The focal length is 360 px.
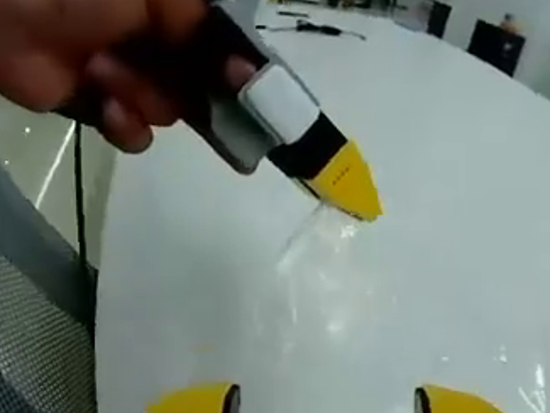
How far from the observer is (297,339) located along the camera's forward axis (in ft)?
0.70

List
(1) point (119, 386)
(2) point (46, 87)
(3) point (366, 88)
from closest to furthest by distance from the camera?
(2) point (46, 87), (1) point (119, 386), (3) point (366, 88)

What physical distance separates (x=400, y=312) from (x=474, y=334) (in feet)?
0.20

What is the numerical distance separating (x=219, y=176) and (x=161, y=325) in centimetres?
16.4

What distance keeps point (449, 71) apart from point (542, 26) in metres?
1.76

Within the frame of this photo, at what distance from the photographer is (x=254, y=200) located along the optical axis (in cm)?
31.5

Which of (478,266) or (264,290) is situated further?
(478,266)

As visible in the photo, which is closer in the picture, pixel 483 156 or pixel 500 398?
pixel 500 398

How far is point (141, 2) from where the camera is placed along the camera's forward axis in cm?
12.1

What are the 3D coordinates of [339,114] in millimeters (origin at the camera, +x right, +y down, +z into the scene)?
(88, -129, 479)

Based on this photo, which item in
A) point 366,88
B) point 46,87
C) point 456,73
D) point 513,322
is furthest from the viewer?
point 456,73

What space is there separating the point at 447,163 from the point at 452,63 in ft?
2.40

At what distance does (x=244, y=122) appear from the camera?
0.498ft

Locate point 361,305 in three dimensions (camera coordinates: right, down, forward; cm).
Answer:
(5.9, 7.0, 23.7)

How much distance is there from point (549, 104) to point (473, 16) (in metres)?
1.69

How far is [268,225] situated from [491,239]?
0.22 m

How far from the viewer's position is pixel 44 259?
0.775 ft

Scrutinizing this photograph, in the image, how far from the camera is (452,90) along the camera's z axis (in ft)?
2.25

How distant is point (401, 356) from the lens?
205 millimetres

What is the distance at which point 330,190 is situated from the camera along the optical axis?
0.545 ft

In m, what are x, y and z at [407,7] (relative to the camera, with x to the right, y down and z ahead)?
(1.763, -2.835, 4.198)

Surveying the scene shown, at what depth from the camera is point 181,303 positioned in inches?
8.84
